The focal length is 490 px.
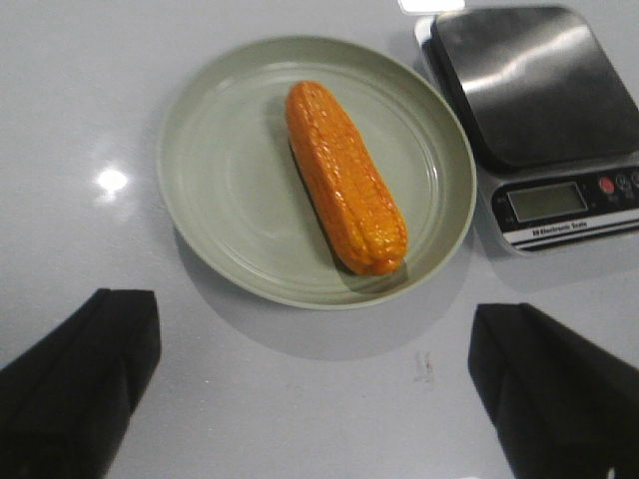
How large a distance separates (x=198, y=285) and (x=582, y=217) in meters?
0.25

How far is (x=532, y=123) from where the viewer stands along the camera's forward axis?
1.077ft

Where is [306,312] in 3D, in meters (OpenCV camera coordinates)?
(-0.008, 0.056, 0.285)

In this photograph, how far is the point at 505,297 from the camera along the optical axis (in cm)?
31.3

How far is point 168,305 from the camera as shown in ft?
0.89

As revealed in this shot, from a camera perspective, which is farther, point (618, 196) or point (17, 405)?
point (618, 196)

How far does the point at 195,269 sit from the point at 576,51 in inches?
12.46

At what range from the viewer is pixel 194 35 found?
354 mm

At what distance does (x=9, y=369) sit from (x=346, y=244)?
7.76 inches

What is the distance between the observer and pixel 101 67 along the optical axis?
1.077ft

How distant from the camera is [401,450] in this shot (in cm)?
26.5

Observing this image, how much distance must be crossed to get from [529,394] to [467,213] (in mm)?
228

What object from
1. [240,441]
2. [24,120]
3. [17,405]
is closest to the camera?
[17,405]

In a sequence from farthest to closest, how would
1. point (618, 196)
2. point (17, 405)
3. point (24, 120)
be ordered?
point (618, 196) → point (24, 120) → point (17, 405)

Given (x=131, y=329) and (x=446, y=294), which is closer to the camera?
(x=131, y=329)

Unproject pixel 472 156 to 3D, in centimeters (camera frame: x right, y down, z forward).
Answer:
(9.8, -3.9, 31.5)

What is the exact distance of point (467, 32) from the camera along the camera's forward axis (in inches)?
13.91

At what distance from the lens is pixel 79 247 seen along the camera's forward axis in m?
0.28

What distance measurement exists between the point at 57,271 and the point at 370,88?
23.2 cm

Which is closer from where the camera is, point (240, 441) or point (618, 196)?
point (240, 441)

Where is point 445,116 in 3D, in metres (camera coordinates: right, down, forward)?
(0.084, -0.068, 0.329)

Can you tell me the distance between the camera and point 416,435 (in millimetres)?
270

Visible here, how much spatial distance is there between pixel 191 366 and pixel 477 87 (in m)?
0.25
